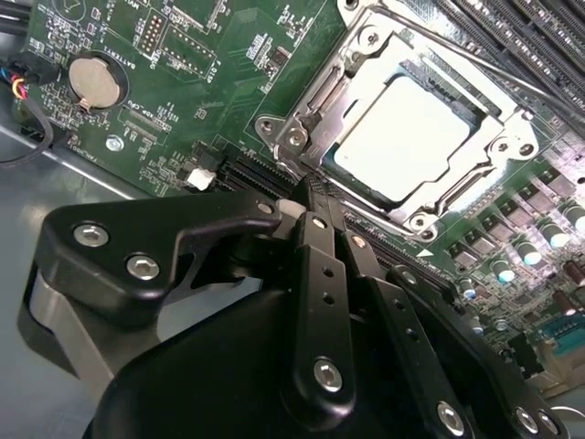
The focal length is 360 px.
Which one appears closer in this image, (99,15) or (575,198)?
(99,15)

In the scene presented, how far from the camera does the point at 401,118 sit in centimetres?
13.8

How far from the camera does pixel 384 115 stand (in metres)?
0.14

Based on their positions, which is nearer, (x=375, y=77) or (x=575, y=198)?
(x=375, y=77)

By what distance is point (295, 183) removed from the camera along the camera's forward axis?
167 mm

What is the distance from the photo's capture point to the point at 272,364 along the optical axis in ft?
0.23

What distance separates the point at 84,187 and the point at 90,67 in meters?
0.05

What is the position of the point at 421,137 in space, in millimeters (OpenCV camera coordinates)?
(52, -32, 143)

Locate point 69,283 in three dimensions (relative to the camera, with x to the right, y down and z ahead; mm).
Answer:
(-41, 12, 66)

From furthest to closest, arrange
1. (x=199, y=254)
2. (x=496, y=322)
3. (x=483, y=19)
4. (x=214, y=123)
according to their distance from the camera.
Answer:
(x=496, y=322) > (x=214, y=123) > (x=483, y=19) > (x=199, y=254)

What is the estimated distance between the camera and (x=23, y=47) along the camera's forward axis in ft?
0.47

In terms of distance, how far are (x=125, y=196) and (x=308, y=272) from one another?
0.392 feet

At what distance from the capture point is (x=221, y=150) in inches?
6.29

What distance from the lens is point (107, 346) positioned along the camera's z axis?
2.50 inches

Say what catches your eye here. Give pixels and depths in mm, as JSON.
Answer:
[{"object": "cpu cover", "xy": [475, 187], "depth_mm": 161}]

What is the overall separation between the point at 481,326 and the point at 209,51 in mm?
198

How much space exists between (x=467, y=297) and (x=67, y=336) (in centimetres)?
18.2

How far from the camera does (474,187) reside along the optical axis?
0.15 m
